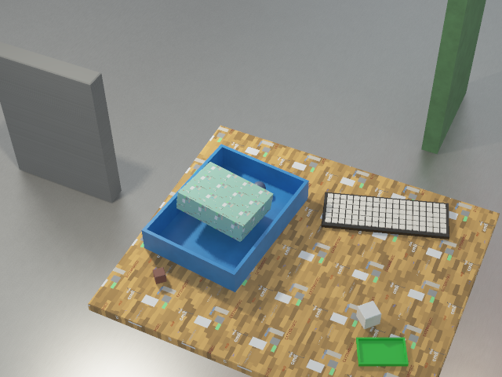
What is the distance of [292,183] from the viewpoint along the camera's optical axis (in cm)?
253.4

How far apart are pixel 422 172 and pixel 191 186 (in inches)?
62.31

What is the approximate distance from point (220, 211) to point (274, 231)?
162mm

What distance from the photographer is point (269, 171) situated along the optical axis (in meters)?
2.558

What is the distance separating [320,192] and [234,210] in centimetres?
32.6

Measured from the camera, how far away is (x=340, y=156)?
379.5 cm

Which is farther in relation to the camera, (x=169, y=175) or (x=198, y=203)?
(x=169, y=175)

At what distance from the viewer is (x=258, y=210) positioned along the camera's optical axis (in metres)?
2.386

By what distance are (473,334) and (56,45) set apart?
2494mm

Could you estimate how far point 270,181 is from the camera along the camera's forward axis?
2.585 metres

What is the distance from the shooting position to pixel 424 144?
378.7 cm

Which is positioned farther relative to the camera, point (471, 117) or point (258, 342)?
point (471, 117)

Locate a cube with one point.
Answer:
[369,315]

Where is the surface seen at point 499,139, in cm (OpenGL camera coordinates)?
(109.9, 21.7, -386.1)

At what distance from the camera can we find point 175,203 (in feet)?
8.122

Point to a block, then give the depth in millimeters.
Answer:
[159,275], 2328 millimeters

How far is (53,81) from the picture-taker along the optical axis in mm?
3243

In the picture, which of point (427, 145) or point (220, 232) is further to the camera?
point (427, 145)

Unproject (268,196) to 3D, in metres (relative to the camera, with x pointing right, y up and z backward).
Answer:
(0.049, -0.023, -2.430)
